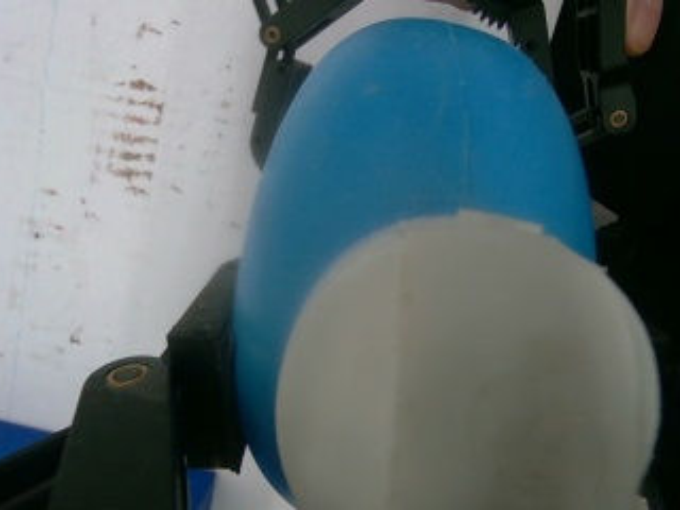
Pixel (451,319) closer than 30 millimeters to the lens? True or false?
false
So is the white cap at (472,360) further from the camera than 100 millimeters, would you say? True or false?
false
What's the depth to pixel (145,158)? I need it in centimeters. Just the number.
29.1
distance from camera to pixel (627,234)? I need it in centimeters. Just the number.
40.9
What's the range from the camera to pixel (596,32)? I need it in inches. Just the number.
6.2
